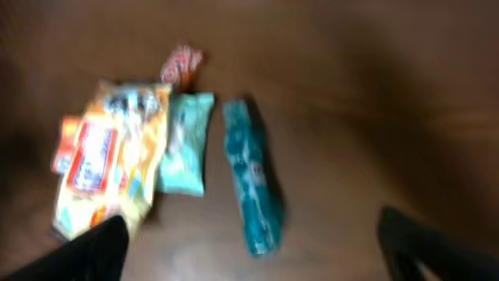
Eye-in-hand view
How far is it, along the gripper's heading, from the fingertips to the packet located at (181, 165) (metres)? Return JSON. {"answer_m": 0.20}
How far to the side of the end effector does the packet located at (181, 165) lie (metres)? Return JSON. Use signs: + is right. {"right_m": -0.08}
